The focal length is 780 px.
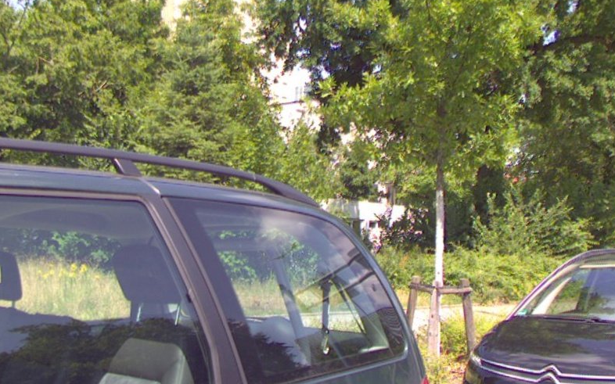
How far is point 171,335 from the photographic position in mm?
3698

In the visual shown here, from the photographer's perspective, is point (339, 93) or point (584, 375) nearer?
point (584, 375)

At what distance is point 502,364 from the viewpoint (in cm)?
571

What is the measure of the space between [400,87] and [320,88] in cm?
88

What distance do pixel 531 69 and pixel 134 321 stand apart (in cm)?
2360

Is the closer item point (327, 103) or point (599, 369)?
point (599, 369)

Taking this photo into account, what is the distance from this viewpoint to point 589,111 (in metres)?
25.7

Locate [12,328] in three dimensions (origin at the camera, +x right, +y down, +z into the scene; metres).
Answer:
(-1.28, 0.56, 3.17)

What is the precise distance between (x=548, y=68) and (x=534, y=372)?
68.3 feet

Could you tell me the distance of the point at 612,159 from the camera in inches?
1572

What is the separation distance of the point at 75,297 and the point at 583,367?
418 centimetres

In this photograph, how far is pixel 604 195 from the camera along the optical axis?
27843mm

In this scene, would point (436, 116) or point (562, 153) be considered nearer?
point (436, 116)

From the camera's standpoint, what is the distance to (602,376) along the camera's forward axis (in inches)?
207

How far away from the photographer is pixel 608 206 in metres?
30.8

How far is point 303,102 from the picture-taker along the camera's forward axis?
941 cm

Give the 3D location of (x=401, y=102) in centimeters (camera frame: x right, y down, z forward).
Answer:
(97, -93, 892)

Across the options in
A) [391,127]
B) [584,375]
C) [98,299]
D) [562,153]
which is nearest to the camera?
[98,299]

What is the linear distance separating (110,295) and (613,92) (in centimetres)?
2529

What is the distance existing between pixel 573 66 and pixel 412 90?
664 inches

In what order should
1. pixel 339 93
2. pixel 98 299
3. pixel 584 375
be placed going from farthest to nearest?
pixel 339 93 > pixel 584 375 > pixel 98 299

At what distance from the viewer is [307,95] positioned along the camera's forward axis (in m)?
9.39

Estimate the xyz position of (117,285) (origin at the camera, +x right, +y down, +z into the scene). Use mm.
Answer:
(-506, 237, 2003)
